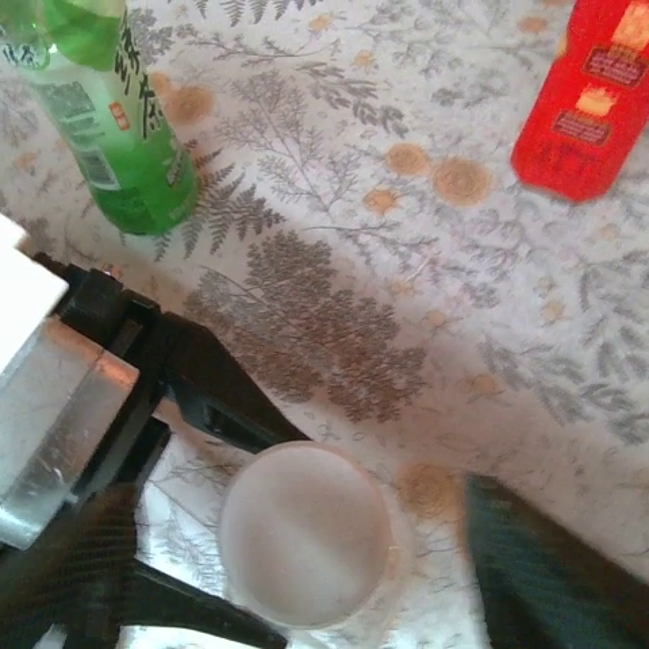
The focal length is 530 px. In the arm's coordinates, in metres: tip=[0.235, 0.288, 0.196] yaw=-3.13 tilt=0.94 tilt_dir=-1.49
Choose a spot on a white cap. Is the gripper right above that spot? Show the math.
White cap: at (303, 534)
Going straight down, the gripper lands at: (311, 519)
Error right in the image ≈ -0.002 m
Error up in the image ≈ -0.003 m
Image right, in the arm's axes = (cos(yaw), sin(yaw)) = (cos(-3.13), sin(-3.13)) = (-1.000, -0.012)
Image up, in the arm's axes = (-sin(yaw), cos(yaw)) = (0.012, -1.000)
Move = error right · image right + error up · image up = -0.002 · (-1.000, -0.012) + (-0.003) · (0.012, -1.000) = (0.002, 0.003) m
Goal = tip + move = (0.235, 0.288) + (0.002, 0.003) = (0.237, 0.291) m
Distance to move = √(0.002² + 0.003²) = 0.004 m
Lined up (within 0.02 m)? 0.004 < 0.02, so yes
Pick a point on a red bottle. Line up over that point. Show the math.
Red bottle: at (614, 81)
Going straight down, the gripper lands at: (311, 519)
Error right in the image ≈ 0.150 m
Error up in the image ≈ 0.208 m
Image right, in the arm's axes = (cos(yaw), sin(yaw)) = (cos(-3.13), sin(-3.13)) = (-1.000, -0.012)
Image up, in the arm's axes = (-sin(yaw), cos(yaw)) = (0.012, -1.000)
Move = error right · image right + error up · image up = 0.150 · (-1.000, -0.012) + 0.208 · (0.012, -1.000) = (-0.148, -0.210) m
Goal = tip + move = (0.235, 0.288) + (-0.148, -0.210) = (0.087, 0.078) m
Distance to move = √((-0.148)² + (-0.210)²) = 0.257 m
Lined up before the move (within 0.02 m)? 0.257 ≥ 0.02, so no
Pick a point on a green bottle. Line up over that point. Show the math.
Green bottle: at (115, 122)
Going straight down, the gripper lands at: (311, 519)
Error right in the image ≈ -0.101 m
Error up in the image ≈ 0.205 m
Image right, in the arm's axes = (cos(yaw), sin(yaw)) = (cos(-3.13), sin(-3.13)) = (-1.000, -0.012)
Image up, in the arm's axes = (-sin(yaw), cos(yaw)) = (0.012, -1.000)
Move = error right · image right + error up · image up = -0.101 · (-1.000, -0.012) + 0.205 · (0.012, -1.000) = (0.103, -0.204) m
Goal = tip + move = (0.235, 0.288) + (0.103, -0.204) = (0.338, 0.084) m
Distance to move = √(0.103² + (-0.204)²) = 0.229 m
Lined up before the move (within 0.02 m)? 0.229 ≥ 0.02, so no
